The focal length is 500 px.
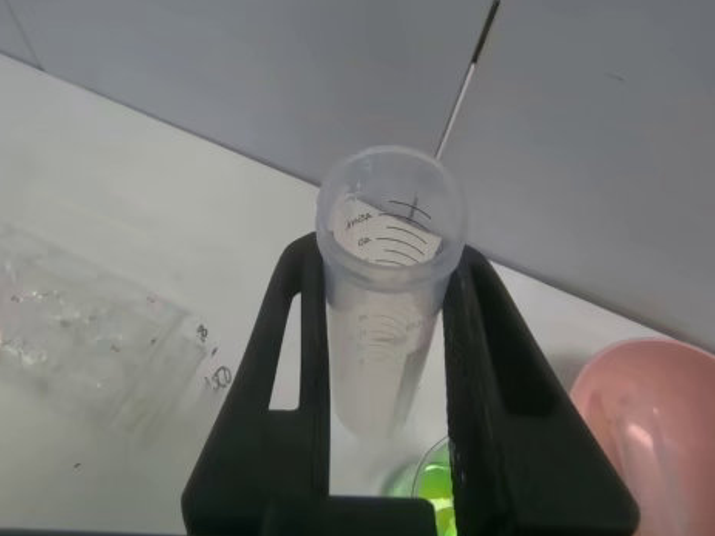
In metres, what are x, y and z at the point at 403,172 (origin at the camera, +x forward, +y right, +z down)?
(0.119, 0.011, -0.022)

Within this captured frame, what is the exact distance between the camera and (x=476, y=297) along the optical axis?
10.4 centimetres

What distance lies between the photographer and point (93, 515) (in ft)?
1.025

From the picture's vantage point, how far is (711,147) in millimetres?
283

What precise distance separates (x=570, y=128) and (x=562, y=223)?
8.7cm

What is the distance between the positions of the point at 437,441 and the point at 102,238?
1.028ft

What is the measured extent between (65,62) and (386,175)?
18.92 inches

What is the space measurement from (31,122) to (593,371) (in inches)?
20.79

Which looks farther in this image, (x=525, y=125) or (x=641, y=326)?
(x=641, y=326)

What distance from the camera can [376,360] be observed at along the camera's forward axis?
5.17 inches

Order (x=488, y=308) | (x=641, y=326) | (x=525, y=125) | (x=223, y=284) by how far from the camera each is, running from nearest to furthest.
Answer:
(x=488, y=308)
(x=525, y=125)
(x=223, y=284)
(x=641, y=326)

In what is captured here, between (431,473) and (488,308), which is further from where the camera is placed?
(431,473)

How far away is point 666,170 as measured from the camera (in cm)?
30.7

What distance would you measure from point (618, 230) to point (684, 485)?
183mm

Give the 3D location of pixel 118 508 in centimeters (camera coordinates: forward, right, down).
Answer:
(31.6, -15.6, 15.7)

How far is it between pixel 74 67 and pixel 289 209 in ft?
0.818

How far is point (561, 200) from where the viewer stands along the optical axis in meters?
0.359

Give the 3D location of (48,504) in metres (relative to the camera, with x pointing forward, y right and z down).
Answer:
(0.312, -0.200, 0.153)

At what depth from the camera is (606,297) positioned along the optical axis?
42.5 centimetres

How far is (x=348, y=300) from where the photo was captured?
4.49 inches

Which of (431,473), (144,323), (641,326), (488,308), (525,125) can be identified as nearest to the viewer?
(488,308)

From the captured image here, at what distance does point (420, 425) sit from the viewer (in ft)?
1.203

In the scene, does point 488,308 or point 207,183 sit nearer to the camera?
point 488,308
